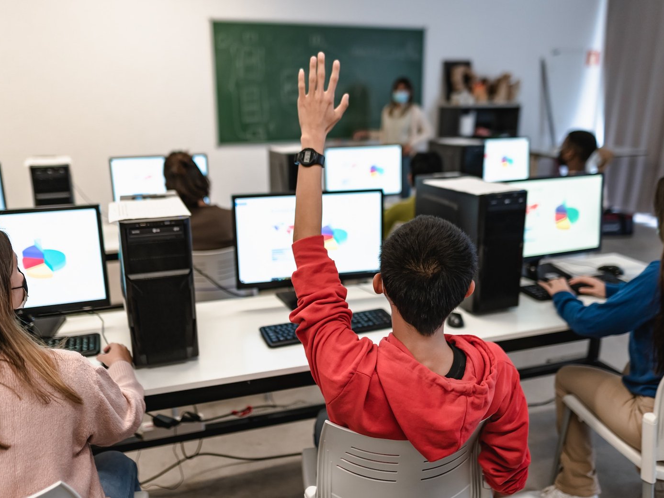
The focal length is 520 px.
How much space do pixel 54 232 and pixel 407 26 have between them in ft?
15.1

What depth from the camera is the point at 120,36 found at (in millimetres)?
4254

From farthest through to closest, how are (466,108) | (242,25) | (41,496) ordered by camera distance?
(466,108) > (242,25) > (41,496)

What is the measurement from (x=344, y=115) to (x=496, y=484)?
4558mm

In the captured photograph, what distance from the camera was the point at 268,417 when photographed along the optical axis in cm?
190

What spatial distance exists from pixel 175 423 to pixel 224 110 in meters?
3.58

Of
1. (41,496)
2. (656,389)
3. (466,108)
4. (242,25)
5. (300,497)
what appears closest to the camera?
(41,496)

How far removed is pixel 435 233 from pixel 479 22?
540 centimetres

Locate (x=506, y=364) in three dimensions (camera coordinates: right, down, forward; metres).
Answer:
(0.35, 0.23, 1.03)

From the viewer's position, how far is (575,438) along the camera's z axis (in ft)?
6.08

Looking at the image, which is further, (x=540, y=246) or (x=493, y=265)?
(x=540, y=246)

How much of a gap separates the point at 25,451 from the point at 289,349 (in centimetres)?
81

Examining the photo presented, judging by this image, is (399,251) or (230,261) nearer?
(399,251)

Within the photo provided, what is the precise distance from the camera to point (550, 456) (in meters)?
2.19

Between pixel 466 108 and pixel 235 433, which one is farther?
pixel 466 108

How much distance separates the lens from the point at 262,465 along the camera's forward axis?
2.14 metres

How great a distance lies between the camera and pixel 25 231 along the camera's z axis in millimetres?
1546

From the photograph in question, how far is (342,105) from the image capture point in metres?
0.99

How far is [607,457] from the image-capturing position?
2183 mm

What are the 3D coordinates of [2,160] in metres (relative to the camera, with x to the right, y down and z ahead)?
(-2.71, -0.72, 4.15)

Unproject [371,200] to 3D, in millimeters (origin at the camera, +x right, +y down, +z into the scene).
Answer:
(146, -179, 1926)

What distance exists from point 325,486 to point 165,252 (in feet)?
2.42

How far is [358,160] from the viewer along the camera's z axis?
330cm
